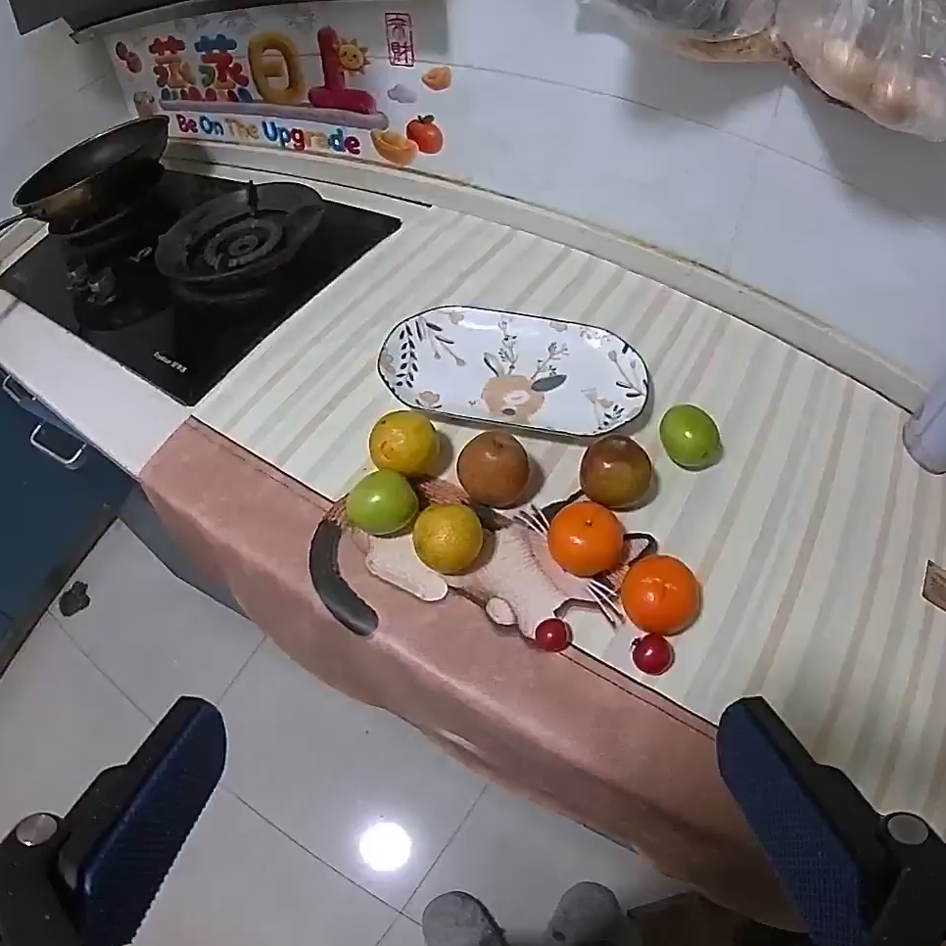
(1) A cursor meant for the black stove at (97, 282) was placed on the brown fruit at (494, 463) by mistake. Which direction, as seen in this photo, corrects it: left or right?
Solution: left
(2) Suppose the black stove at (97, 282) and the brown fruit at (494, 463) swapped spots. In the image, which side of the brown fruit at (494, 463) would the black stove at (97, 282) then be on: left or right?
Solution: right
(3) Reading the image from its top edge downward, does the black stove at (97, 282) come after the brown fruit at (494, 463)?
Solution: no
